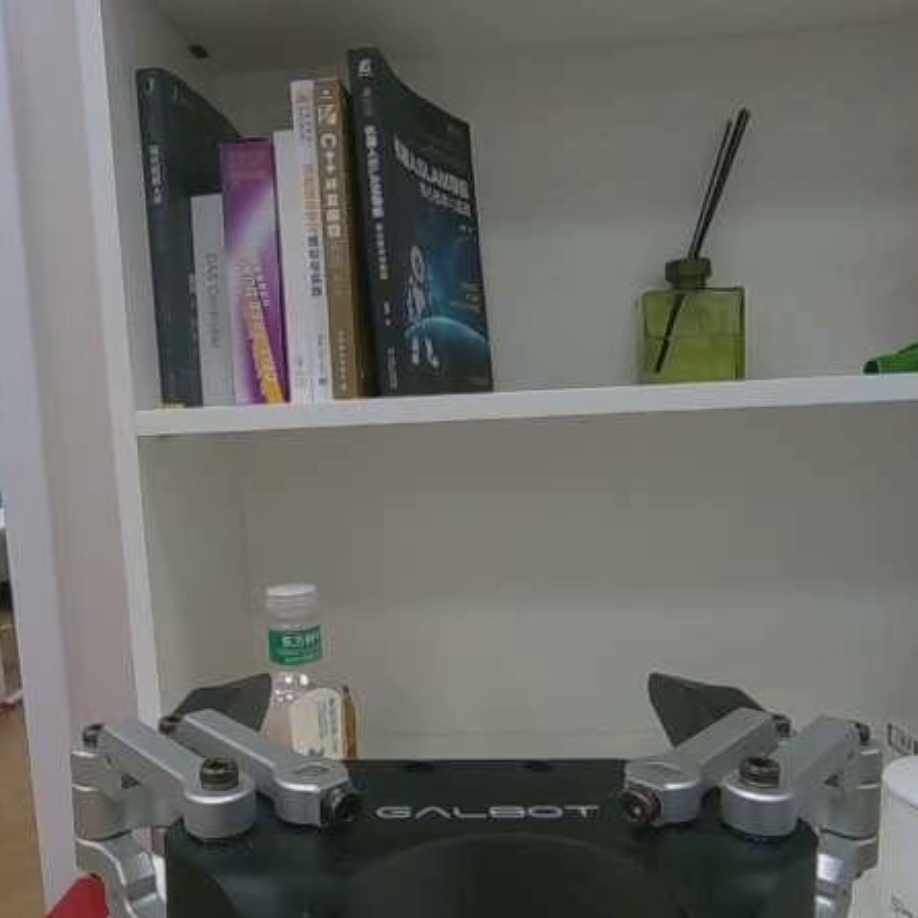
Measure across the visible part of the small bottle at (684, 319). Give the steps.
Actual size ~ 9.1 cm
Edges: (641, 319), (742, 319)
Size in the image = 742 - 641 = 101 px
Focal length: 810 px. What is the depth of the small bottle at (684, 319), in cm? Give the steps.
Depth = focal length * actual size / size in the image = 810 * 9.1 / 101 = 73.0 cm
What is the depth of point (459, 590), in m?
0.83
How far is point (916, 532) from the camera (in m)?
0.78
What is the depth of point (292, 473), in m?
0.83
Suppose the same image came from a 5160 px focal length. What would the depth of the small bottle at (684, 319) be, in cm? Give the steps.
Depth = focal length * actual size / size in the image = 5160 * 9.1 / 101 = 464.9 cm
